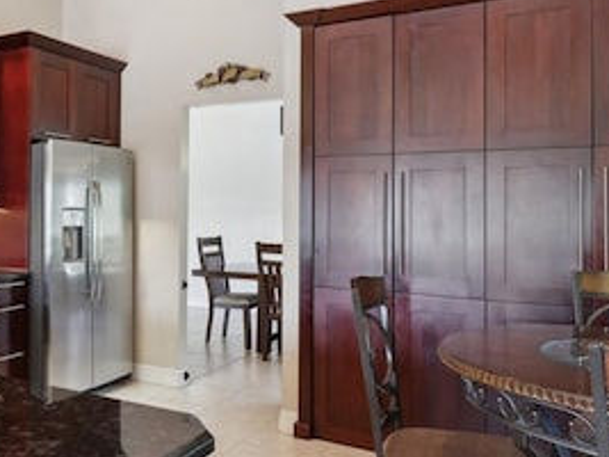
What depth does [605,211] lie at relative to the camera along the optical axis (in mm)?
3339

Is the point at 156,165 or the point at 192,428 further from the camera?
the point at 156,165

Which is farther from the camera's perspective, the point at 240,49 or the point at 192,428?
the point at 240,49

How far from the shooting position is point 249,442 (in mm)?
3773

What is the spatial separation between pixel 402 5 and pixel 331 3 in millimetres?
443

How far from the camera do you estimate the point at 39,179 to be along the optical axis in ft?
13.4

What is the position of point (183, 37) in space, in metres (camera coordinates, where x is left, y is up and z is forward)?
(0.94, 1.45, 4.86)

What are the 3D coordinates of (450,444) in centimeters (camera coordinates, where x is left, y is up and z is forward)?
(-44, -68, 218)

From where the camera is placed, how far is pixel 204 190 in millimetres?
9508

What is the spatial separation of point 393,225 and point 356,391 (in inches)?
37.4

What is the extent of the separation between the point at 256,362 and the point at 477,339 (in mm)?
3769

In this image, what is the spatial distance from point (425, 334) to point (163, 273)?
2.16 m

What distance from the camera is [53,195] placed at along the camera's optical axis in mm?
4083

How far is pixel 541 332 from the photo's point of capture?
2519 millimetres

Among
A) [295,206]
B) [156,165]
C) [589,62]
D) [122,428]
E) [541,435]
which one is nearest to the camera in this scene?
[122,428]

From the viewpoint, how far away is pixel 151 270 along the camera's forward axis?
4.94 m

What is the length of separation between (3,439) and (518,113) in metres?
3.08

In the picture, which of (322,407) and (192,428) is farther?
(322,407)

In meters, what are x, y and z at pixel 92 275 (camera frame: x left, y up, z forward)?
(1.51, -0.33, 4.41)

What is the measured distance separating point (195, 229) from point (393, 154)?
20.3 ft

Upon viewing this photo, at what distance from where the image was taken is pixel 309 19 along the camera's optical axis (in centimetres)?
387

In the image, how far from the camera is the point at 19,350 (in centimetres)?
402

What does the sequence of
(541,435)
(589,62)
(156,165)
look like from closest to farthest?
1. (541,435)
2. (589,62)
3. (156,165)
